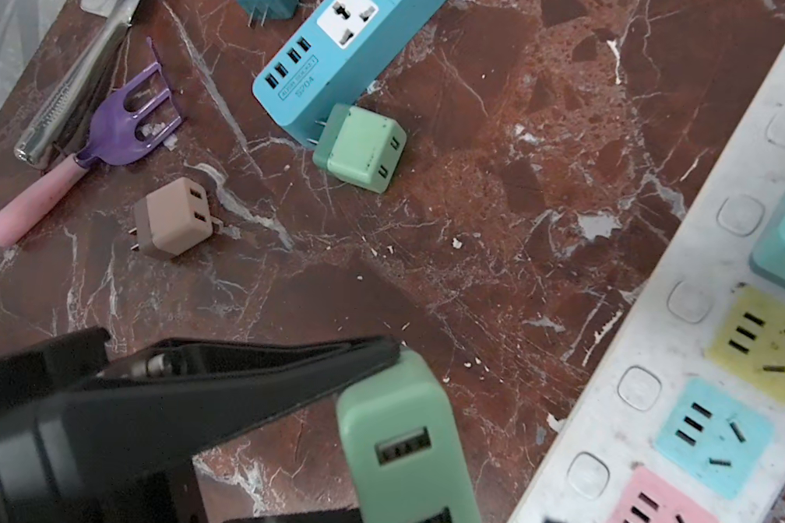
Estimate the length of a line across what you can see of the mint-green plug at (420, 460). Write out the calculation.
Actual span ≈ 2.5 cm
Opposite edges: (352, 479), (462, 449)
Span in the image = √((462 − 352)² + (479 − 449)²) = 114 px
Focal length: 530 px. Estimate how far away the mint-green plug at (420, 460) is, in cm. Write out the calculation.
Depth = focal length × actual span ÷ span in the image = 530 × 2.5 ÷ 114 = 11.6 cm
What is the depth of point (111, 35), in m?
0.466
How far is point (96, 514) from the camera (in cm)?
12.2
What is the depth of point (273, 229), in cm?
36.5
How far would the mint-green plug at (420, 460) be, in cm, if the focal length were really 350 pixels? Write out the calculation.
Depth = focal length × actual span ÷ span in the image = 350 × 2.5 ÷ 114 = 7.7 cm
